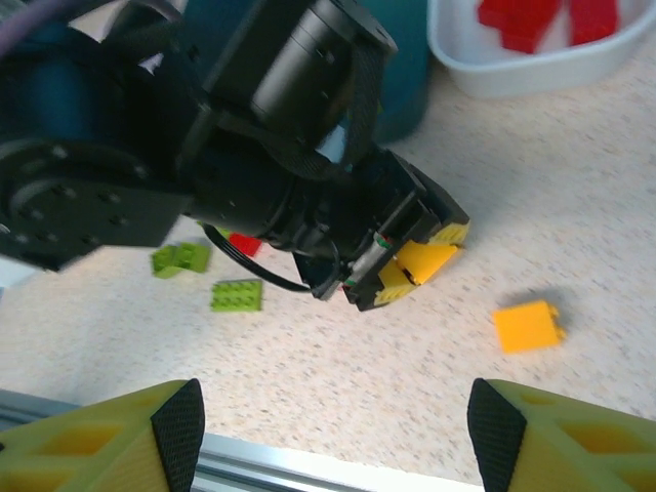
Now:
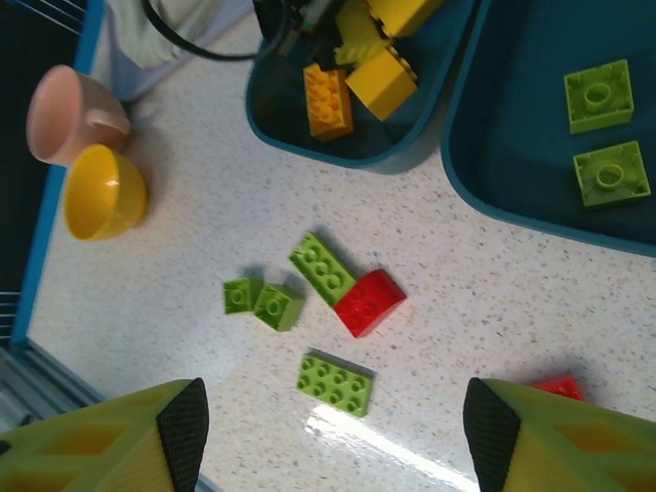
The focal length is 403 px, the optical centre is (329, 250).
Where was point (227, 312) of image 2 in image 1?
[154, 274]
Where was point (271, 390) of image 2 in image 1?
[194, 325]
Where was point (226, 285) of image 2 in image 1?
[152, 256]
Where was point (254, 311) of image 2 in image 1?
[173, 263]
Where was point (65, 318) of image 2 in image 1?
[16, 350]
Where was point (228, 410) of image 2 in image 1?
[163, 356]
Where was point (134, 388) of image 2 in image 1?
[84, 379]
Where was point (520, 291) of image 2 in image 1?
hidden
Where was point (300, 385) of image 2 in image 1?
[213, 306]
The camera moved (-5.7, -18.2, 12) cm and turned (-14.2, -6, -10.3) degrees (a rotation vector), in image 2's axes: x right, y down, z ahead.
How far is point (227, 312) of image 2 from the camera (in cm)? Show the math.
In image 1: (154, 274)
Lens distortion: small
Corrected for the turn = (154, 274) rotated by (14.2, 6, 10.3) degrees = (206, 147)
Shift in y = 147 − 312 = -165 px
Pixels from centre = 147 − 250 = -103 px
Depth = (focal length × move down − pixels from centre × move ahead) / shift = (403 × (-18.2) − (-103) × 12) / (-165) = (-7334.6 − (-1236)) / (-165) = -6098.6 / (-165) = 37.0 cm
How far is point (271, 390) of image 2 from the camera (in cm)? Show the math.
In image 1: (194, 325)
Lens distortion: small
Corrected for the turn = (194, 325) rotated by (14.2, 6, 10.3) degrees = (238, 203)
Shift in y = 203 − 390 = -187 px
Pixels from centre = 203 − 250 = -47 px
Depth = (focal length × move down − pixels from centre × move ahead) / shift = (403 × (-18.2) − (-47) × 12) / (-187) = (-7334.6 − (-564)) / (-187) = -6770.6 / (-187) = 36.2 cm
